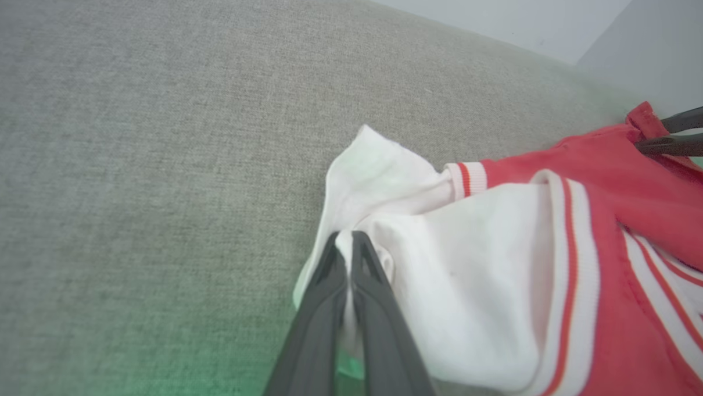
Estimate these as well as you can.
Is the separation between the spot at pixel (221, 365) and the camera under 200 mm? Yes.
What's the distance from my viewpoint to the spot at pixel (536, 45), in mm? 522
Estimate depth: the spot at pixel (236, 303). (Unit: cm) 8.9
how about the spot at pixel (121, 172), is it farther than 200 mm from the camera No.
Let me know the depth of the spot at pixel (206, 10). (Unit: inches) 6.8
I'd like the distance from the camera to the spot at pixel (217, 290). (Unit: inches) 3.5
